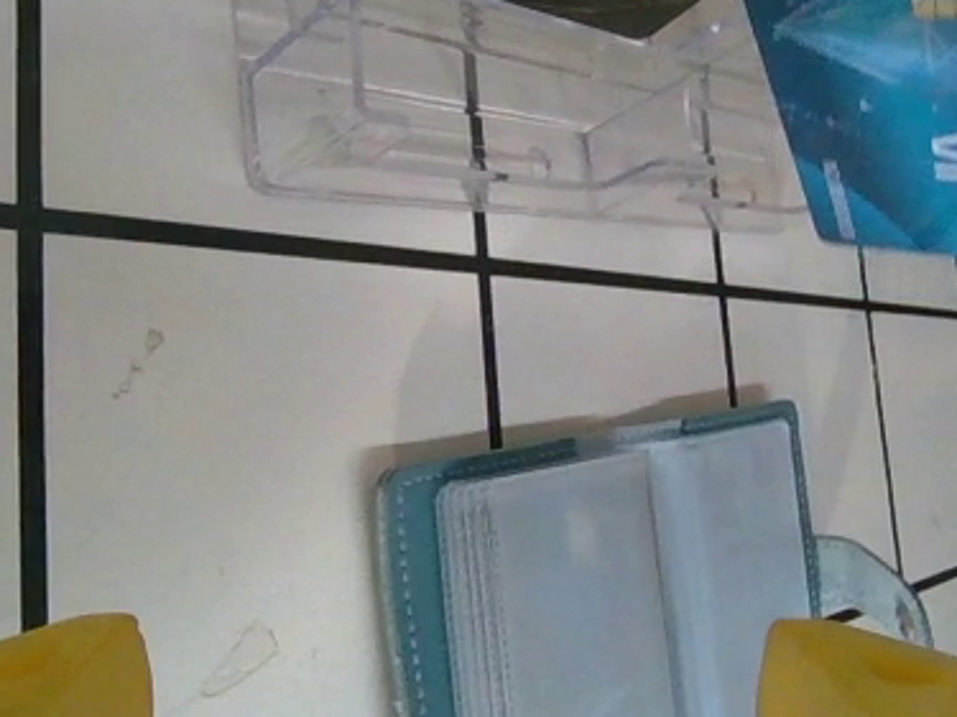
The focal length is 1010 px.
[INFO] the bright blue credit card seen at <942, 65> vert. offset from the gripper axis, wrist cam: Up 37mm.
[INFO] the bright blue credit card seen at <942, 65> range from camera: 148mm.
[INFO] the bright blue credit card seen at <942, 65> L/R of the fingertips: Right.
